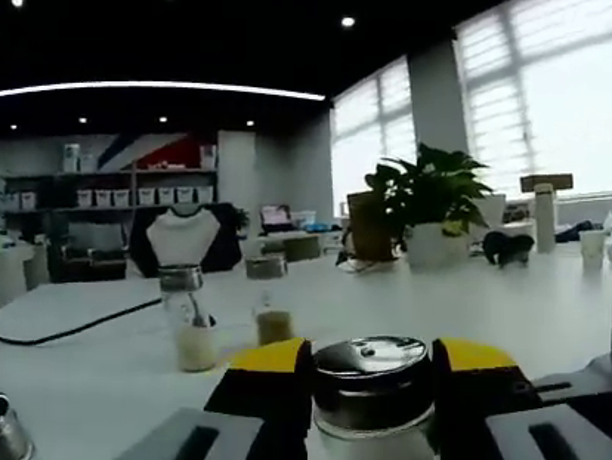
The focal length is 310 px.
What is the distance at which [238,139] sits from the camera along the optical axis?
5.263 metres

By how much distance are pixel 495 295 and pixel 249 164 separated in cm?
515.5

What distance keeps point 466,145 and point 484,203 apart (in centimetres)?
146.5

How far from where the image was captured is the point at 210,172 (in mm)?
4981

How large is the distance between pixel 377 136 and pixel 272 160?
2442 millimetres

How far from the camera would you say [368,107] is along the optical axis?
3633mm

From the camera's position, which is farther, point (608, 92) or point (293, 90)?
point (293, 90)

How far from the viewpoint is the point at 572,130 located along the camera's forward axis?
1497 millimetres

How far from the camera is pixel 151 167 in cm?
455.7

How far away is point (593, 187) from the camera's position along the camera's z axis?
1.418 meters

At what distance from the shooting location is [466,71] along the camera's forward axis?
2.269 meters

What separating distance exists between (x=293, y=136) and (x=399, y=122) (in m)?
2.723

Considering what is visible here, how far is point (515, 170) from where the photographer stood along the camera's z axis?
1997 millimetres

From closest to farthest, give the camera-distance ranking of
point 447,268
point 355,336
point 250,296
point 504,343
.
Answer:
point 504,343
point 355,336
point 250,296
point 447,268

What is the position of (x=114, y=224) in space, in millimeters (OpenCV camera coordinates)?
(-2844, -19, 3943)

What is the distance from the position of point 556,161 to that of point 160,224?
247.0 centimetres

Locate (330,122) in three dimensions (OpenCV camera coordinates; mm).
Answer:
(328, -1600, 4435)

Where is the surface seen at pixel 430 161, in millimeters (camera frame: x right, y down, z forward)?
(373, -205, 867)

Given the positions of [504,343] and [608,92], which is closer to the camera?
[504,343]

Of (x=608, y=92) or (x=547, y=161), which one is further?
(x=547, y=161)

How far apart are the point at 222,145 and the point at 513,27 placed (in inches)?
182.76

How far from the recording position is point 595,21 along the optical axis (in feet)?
3.540

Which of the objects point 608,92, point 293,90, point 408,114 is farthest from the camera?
point 293,90
